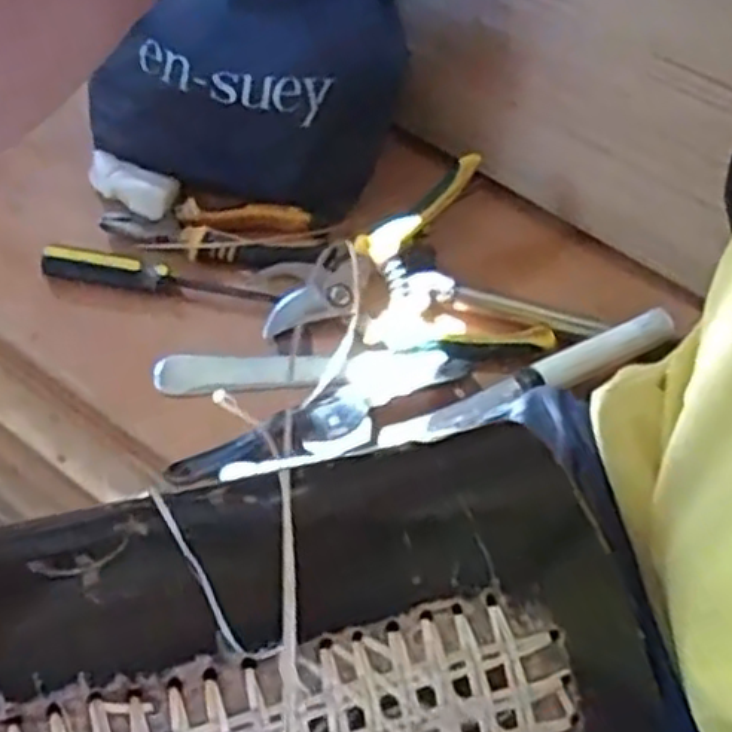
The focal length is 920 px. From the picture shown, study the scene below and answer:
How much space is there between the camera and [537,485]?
405 mm

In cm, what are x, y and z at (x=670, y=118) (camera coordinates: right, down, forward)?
(19.6, -16.5, 62.2)

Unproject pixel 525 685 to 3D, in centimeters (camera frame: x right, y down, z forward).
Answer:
(5.1, 10.5, 34.2)

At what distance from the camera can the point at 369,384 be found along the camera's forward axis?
1.950 feet

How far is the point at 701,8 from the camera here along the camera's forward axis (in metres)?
0.583

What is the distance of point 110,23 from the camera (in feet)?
1.046

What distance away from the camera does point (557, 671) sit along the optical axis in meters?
0.346

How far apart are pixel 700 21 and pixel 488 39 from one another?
13.4cm

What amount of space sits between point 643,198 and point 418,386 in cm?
20.6

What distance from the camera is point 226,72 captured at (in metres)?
0.569

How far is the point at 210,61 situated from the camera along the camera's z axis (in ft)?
1.858

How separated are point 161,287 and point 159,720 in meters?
0.342

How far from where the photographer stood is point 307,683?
32.0 centimetres

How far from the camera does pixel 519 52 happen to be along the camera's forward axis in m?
0.642

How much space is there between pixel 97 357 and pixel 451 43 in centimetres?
33.7

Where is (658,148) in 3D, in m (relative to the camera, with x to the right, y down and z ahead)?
(0.191, -0.148, 0.633)
